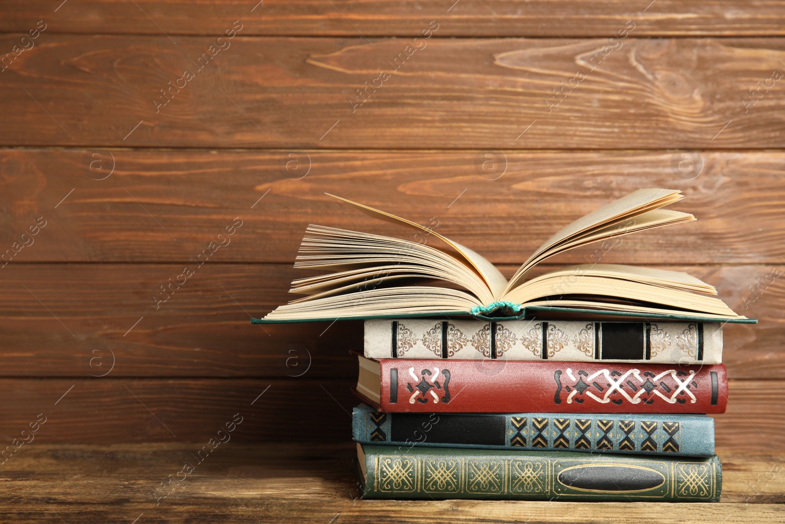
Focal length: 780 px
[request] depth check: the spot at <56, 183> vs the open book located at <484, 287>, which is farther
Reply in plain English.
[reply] Of the spot at <56, 183> and the open book located at <484, 287>, the one sitting further away is the spot at <56, 183>.
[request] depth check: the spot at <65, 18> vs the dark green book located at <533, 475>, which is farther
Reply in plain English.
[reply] Of the spot at <65, 18> and the dark green book located at <533, 475>, the one sitting further away is the spot at <65, 18>.
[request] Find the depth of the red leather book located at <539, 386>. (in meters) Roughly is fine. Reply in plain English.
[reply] The distance from the camera to the red leather book located at <539, 386> is 0.44m.
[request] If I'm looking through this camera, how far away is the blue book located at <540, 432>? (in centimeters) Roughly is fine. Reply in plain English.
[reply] Measured from the camera, the blue book located at <540, 432> is 43cm away.
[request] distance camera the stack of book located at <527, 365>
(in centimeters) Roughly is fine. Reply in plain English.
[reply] The stack of book located at <527, 365> is at a depth of 44cm.
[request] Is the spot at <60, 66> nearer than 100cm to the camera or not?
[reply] Yes.
